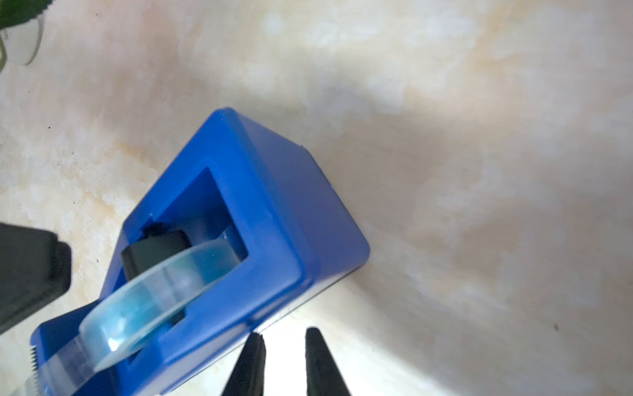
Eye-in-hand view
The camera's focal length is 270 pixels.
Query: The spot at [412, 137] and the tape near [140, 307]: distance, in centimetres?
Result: My estimate is 12 cm.
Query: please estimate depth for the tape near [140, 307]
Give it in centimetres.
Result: It's 7 cm away.
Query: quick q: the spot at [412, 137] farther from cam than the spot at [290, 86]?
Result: No.
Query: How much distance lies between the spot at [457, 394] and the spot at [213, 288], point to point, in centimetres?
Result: That's roughly 10 cm.
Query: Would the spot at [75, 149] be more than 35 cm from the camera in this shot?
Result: No.
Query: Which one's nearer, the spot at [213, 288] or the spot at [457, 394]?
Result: The spot at [213, 288], I think.
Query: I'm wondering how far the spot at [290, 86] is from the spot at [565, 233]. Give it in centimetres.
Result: My estimate is 13 cm.
